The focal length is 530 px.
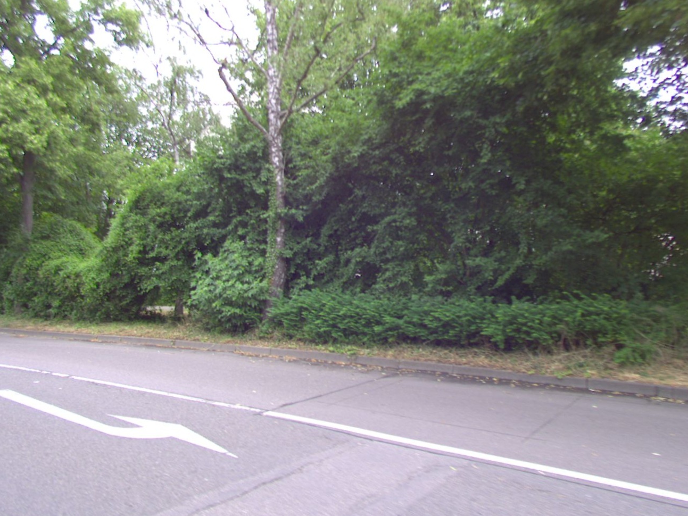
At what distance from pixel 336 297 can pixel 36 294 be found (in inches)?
484

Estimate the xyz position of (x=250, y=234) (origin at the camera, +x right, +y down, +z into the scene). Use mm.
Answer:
(-2192, -529, 12423)

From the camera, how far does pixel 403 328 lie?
9.56 m

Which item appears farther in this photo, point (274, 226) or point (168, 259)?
point (168, 259)

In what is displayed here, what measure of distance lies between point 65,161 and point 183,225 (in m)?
5.05

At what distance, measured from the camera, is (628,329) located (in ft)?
25.6

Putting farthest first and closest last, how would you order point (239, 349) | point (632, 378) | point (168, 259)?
1. point (168, 259)
2. point (239, 349)
3. point (632, 378)

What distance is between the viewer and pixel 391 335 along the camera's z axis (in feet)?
31.8

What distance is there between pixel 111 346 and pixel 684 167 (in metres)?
12.8

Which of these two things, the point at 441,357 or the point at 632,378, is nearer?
the point at 632,378

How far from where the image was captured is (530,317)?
27.0 ft

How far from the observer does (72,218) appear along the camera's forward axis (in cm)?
2024

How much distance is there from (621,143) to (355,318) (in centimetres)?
519

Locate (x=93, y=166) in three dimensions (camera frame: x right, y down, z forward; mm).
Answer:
(-9821, -3477, 20803)

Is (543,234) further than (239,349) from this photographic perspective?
No

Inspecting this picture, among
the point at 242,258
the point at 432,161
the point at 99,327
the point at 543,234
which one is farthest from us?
the point at 99,327

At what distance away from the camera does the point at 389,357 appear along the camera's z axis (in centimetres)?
953

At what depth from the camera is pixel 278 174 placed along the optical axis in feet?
38.9

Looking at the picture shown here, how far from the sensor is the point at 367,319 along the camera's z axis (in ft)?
32.6

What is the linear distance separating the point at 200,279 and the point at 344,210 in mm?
4244

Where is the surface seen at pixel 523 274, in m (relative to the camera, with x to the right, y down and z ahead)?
(3.27, 0.30, 9.70)

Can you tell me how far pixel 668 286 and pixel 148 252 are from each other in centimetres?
1218

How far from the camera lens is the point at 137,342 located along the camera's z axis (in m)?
13.2
